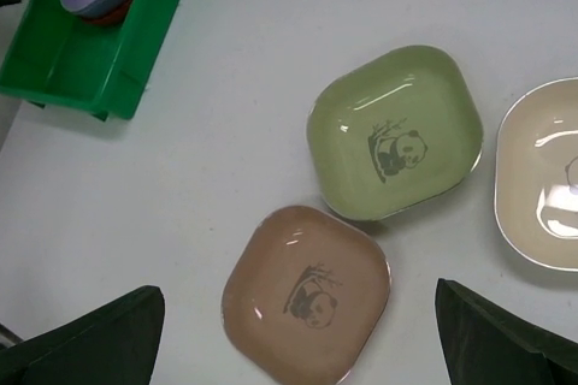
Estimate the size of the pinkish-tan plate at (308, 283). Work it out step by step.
True size ≈ 14.2 cm
Edge pixels: (264, 369), (344, 224)
Size in the image = √((344 - 264)² + (369 - 224)²) = 166 px
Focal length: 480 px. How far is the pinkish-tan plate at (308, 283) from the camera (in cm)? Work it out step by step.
Distance = focal length · true size / size in the image = 480 · 14.2 / 166 = 41.1 cm
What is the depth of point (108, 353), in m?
0.110
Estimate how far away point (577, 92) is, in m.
0.348
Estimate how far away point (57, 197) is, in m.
0.638
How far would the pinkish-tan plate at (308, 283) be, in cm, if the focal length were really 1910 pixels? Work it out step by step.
Distance = focal length · true size / size in the image = 1910 · 14.2 / 166 = 163.4 cm
